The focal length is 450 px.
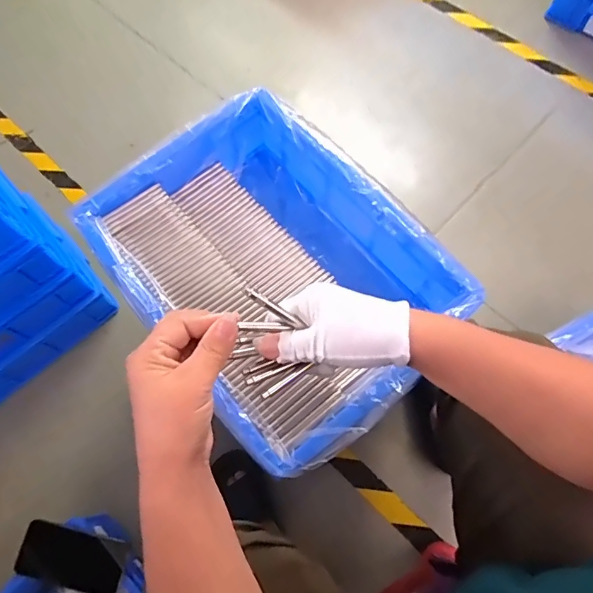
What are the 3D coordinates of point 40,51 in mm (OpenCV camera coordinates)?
(-629, -601, 1097)

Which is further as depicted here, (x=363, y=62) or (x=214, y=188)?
(x=363, y=62)

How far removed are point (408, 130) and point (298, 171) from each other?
584 mm

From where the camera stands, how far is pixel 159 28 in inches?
48.60

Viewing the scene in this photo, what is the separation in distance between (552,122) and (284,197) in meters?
0.818

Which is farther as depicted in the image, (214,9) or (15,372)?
(214,9)

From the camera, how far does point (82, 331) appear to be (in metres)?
0.900

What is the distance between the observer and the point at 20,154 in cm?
107.1

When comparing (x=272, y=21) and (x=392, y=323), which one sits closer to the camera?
(x=392, y=323)

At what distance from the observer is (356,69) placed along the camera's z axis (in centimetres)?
119.2

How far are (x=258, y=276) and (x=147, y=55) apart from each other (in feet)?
2.679

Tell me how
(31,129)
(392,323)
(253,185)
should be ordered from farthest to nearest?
1. (31,129)
2. (253,185)
3. (392,323)

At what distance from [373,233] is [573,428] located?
325mm

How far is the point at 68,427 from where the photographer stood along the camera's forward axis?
0.945 meters

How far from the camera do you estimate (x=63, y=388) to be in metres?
0.949

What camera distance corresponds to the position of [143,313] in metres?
0.488

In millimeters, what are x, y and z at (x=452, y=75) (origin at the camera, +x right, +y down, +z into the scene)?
(385, -547, 1132)

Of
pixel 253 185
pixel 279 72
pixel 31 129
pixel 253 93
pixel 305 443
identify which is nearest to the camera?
pixel 305 443

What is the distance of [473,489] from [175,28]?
1.313 metres

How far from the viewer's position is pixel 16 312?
73.7cm

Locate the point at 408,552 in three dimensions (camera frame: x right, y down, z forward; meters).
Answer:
(0.190, 0.435, 0.774)

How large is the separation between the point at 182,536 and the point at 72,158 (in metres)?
1.014

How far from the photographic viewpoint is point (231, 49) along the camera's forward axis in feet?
4.104
